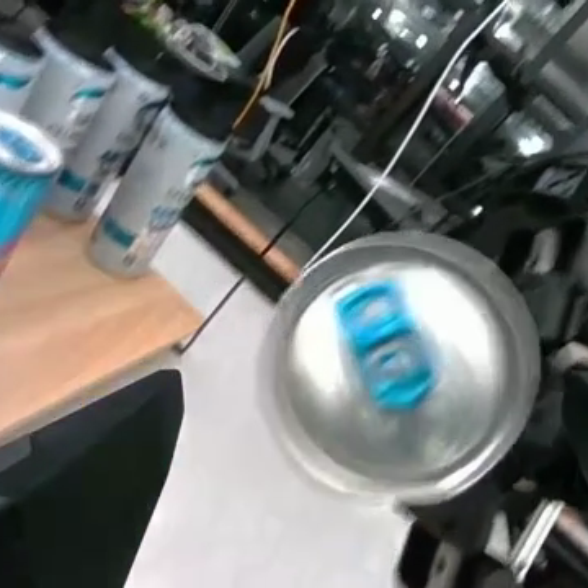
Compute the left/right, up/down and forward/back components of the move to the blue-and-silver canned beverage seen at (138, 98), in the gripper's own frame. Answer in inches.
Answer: 6.3 inches left, 2.5 inches up, 14.1 inches forward
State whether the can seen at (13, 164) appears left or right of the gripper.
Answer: left
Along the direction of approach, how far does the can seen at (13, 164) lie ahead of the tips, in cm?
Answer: 16.8 centimetres
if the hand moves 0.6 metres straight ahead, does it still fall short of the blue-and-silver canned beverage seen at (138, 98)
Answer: no
